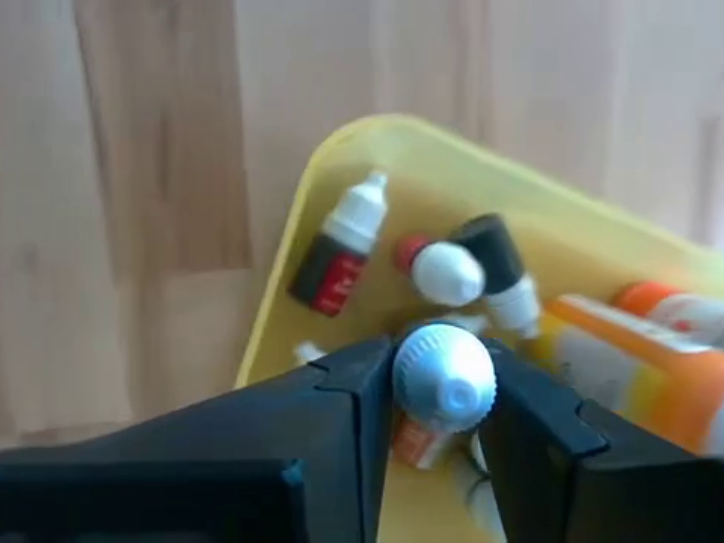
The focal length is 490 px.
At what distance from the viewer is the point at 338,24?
0.159m

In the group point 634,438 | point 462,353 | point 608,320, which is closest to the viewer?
point 634,438

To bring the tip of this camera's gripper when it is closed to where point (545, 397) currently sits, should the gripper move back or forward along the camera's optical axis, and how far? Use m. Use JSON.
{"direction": "back", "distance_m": 0.035}

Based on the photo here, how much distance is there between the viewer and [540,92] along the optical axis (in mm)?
178

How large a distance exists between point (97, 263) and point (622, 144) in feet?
0.644

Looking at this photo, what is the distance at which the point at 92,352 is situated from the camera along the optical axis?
164 mm

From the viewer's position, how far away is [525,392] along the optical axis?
75mm

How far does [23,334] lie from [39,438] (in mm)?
36

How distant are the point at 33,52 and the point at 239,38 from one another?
0.057m

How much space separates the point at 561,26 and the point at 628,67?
3.3 cm

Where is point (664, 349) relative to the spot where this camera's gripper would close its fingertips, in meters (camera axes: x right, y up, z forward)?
(0.068, -0.003, 0.023)

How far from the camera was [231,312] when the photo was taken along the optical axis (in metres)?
0.171

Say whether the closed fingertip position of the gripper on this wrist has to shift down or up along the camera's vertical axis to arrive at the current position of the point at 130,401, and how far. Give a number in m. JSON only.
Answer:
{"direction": "down", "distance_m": 0.025}

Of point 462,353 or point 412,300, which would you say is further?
point 412,300

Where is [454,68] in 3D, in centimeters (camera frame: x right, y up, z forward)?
(3.3, 7.1, 16.9)

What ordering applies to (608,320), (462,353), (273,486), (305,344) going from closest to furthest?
(273,486) → (462,353) → (608,320) → (305,344)

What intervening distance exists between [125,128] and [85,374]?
8.1cm

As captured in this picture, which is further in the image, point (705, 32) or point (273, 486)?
point (705, 32)

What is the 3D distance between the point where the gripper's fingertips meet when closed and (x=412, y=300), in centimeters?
7.4

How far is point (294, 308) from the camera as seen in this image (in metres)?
0.174

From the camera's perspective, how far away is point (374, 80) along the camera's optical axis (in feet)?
0.541

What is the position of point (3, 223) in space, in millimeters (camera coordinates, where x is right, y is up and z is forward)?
(-107, 14, 151)

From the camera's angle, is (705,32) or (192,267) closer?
(192,267)

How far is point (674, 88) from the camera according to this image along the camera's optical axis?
0.620ft

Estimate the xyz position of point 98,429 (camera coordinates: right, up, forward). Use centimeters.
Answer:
(-8.9, -5.3, 17.0)

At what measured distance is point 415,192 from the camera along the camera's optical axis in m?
0.175

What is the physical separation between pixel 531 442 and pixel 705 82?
7.81 inches
